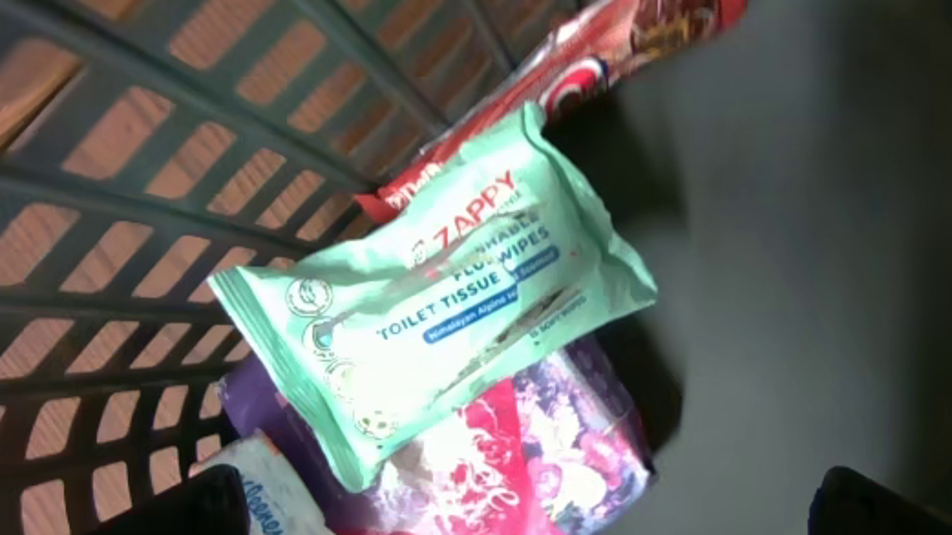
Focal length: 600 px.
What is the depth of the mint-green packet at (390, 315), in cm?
19.3
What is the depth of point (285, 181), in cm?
19.3
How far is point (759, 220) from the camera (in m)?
0.248
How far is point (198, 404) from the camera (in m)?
0.249
